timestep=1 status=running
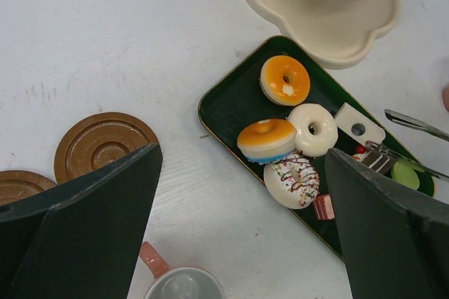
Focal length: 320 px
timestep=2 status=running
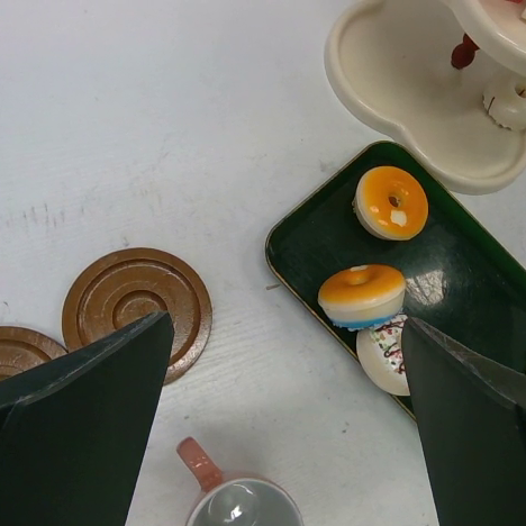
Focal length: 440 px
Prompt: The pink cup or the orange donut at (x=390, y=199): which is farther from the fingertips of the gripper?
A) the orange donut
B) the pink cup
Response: A)

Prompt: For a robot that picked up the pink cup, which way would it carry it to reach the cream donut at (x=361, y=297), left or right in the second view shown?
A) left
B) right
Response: B)

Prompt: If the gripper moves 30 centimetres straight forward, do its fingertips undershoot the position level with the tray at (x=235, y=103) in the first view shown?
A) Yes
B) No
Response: B)

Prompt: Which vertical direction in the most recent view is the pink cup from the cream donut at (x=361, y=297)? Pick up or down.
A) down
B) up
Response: A)

